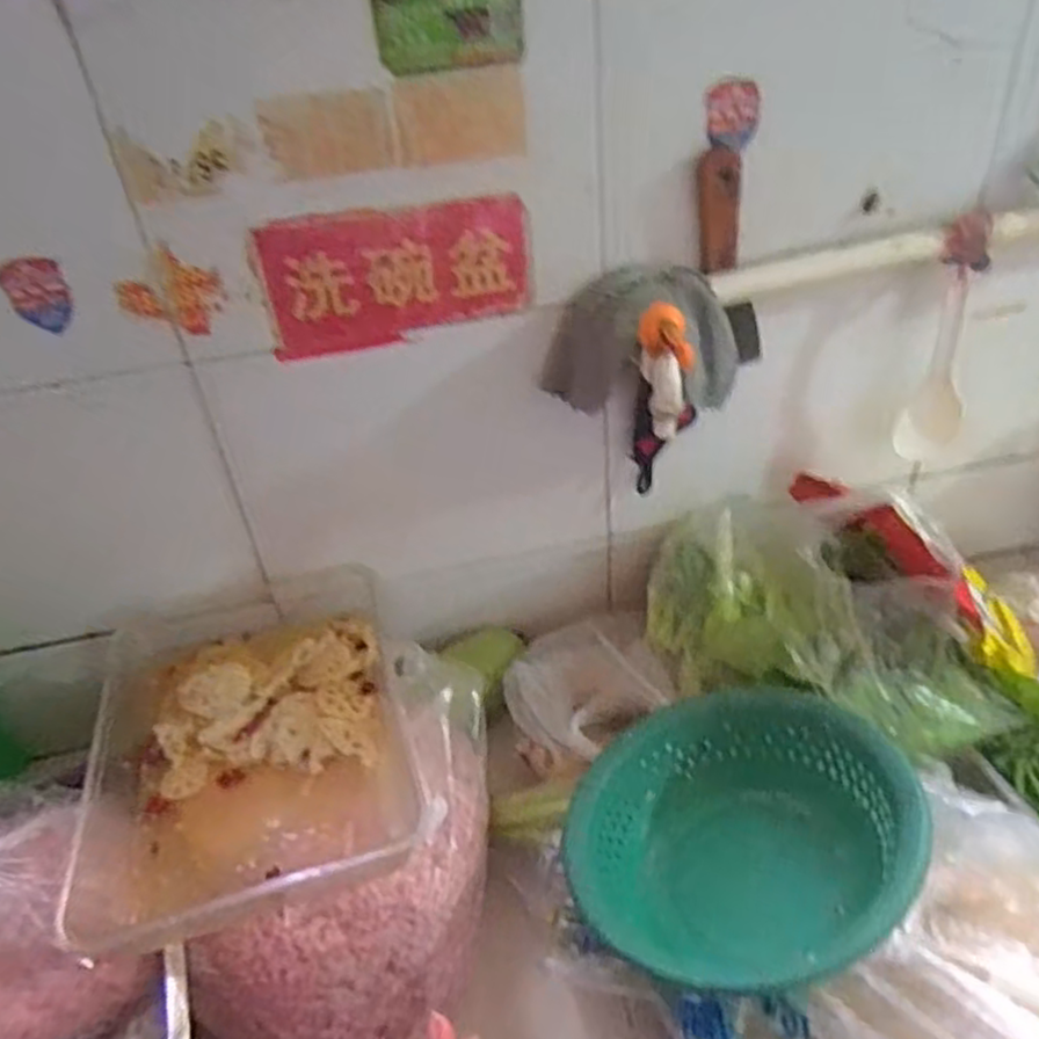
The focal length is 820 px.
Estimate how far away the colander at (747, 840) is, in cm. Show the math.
Edges: (562, 840), (932, 840)
True size ≈ 25.6 cm
Apparent size = 932 - 562 = 370 px
Distance from the camera = focal length · true size / apparent size = 820 · 25.6 / 370 = 56.7 cm
